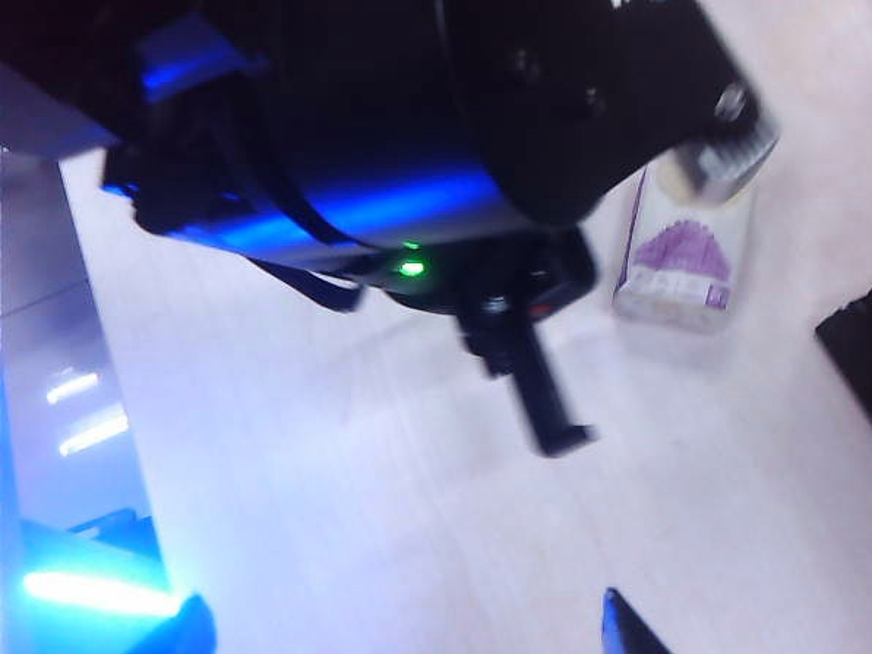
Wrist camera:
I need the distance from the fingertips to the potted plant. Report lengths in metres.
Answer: No potted plant in view
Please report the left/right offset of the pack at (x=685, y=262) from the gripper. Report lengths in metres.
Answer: Right by 0.101 m
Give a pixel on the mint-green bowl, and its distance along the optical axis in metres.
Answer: Mint-green bowl not found
